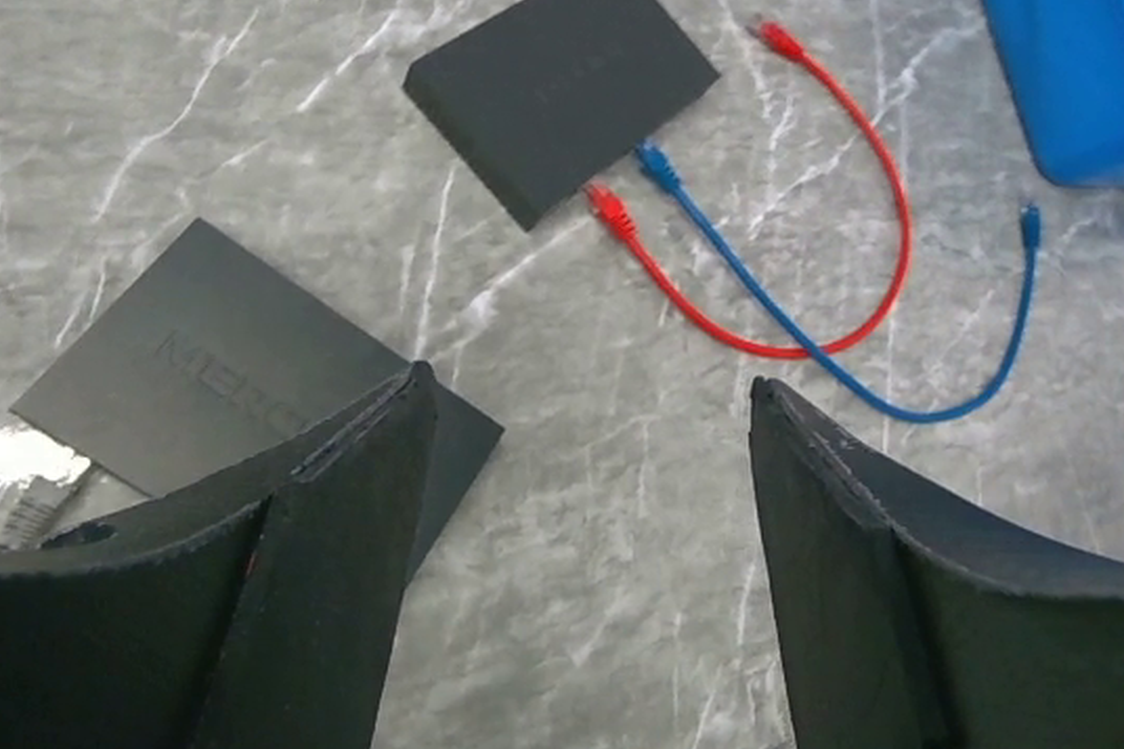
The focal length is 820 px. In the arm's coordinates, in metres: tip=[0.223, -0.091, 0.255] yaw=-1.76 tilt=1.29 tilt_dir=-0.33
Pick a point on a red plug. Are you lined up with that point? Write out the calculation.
Red plug: at (611, 210)
Where the gripper would land if lowered vertically: (366, 520)
Gap right in the picture ≈ 0.105 m
Gap up in the picture ≈ 0.167 m
Picture right, in the arm's axes = (cos(yaw), sin(yaw)) = (cos(-1.76), sin(-1.76)) = (-0.188, -0.982)
Picture up, in the arm's axes = (-sin(yaw), cos(yaw)) = (0.982, -0.188)
Move = gap right · picture right + gap up · picture up = 0.105 · (-0.188, -0.982) + 0.167 · (0.982, -0.188) = (0.144, -0.135) m
Goal = tip + move = (0.223, -0.091) + (0.144, -0.135) = (0.367, -0.226) m
Distance to move = √(0.144² + (-0.135)²) = 0.197 m
Lined up (within 0.02 m)? 0.197 ≥ 0.02, so no
